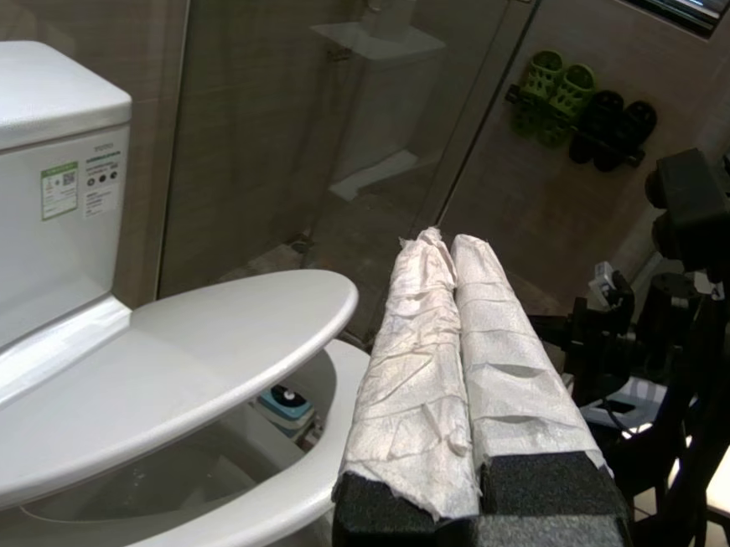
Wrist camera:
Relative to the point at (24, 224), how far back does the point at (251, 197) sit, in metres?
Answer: 0.71 meters
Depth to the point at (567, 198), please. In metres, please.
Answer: 1.49 meters
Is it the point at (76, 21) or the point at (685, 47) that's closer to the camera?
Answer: The point at (76, 21)
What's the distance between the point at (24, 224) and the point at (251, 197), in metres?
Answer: 0.73 meters
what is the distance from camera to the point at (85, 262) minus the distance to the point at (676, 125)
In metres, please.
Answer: -0.56 meters
